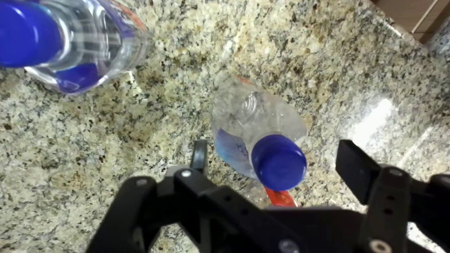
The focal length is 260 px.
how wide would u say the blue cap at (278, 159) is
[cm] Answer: Width-wise, the blue cap at (278, 159) comes in at 2.9cm.
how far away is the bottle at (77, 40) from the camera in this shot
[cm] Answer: Looking through the camera, the bottle at (77, 40) is about 14.0cm away.
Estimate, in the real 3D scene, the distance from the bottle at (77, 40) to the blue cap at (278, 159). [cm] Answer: Measured point to point, the bottle at (77, 40) and the blue cap at (278, 159) are 12.8cm apart.
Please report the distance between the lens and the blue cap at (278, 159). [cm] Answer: The depth of the blue cap at (278, 159) is 14.6cm.
